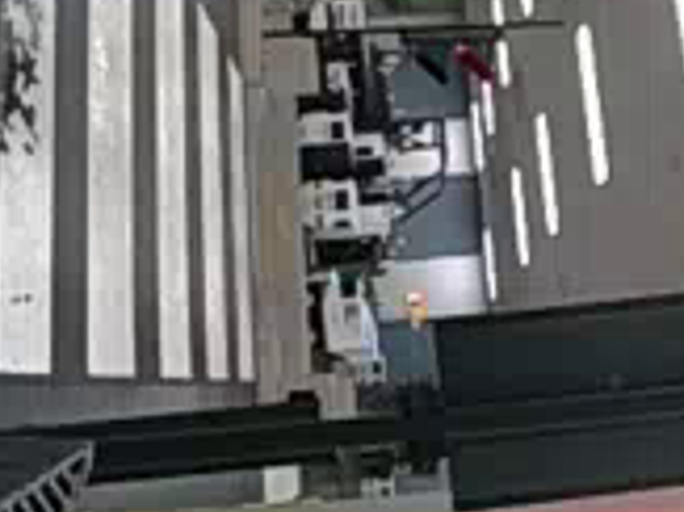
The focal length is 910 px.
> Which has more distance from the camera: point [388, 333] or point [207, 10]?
point [388, 333]
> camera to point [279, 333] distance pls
630 centimetres
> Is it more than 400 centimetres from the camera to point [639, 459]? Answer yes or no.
no
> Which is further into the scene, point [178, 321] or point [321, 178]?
point [321, 178]
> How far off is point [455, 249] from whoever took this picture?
787 centimetres
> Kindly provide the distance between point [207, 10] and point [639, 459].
423 centimetres
